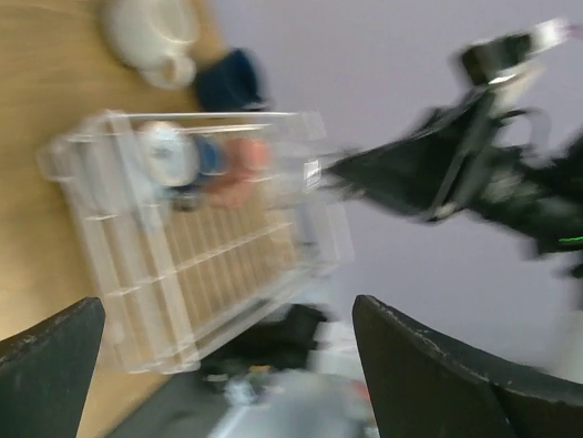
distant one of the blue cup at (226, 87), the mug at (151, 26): The blue cup
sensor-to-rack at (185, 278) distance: 598 millimeters
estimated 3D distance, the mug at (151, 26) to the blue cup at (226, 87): 149 millimeters
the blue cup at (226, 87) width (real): 104 millimeters
